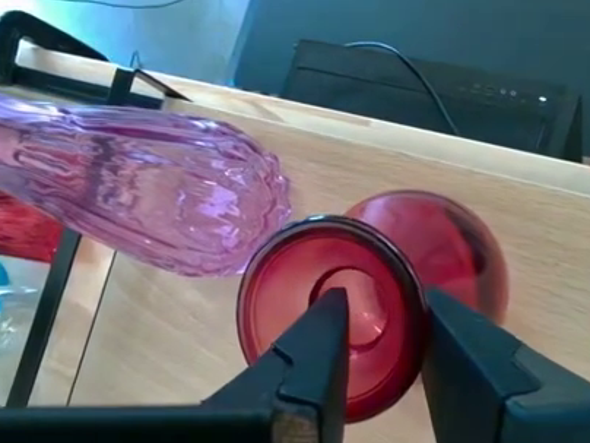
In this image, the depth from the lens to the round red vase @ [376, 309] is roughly 10 cm.
